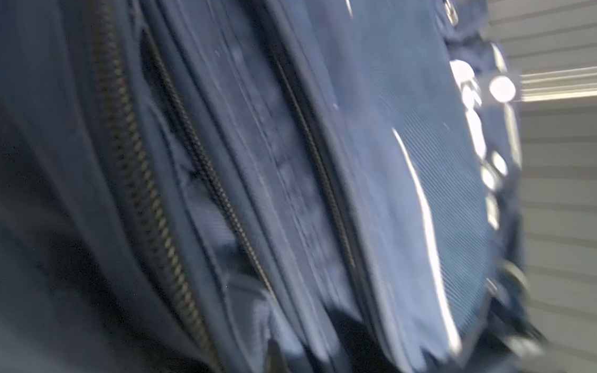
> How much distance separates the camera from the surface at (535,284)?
About 715mm
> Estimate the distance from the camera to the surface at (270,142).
About 97mm
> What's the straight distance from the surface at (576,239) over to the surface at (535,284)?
About 100mm
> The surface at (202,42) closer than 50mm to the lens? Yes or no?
No
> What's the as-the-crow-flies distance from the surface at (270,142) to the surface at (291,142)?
About 7mm
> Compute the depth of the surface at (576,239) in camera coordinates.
About 700mm
